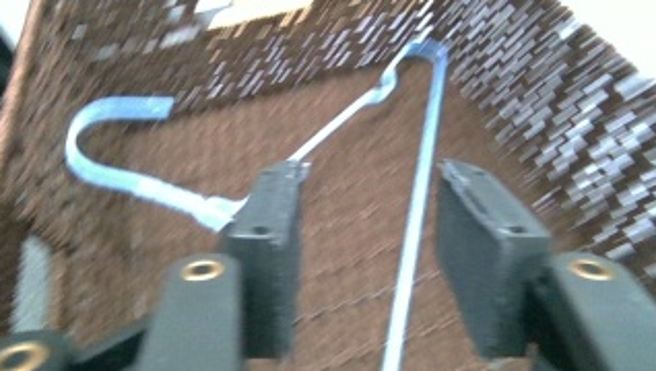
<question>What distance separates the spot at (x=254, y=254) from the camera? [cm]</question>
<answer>7.6 cm</answer>
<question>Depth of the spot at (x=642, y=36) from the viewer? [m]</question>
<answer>0.363 m</answer>
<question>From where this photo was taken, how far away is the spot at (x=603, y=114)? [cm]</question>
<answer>20.4 cm</answer>
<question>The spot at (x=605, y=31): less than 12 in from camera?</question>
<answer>yes</answer>
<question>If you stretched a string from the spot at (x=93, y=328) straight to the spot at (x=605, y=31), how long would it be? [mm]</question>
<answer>271 mm</answer>
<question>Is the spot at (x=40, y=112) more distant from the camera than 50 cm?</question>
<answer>no</answer>
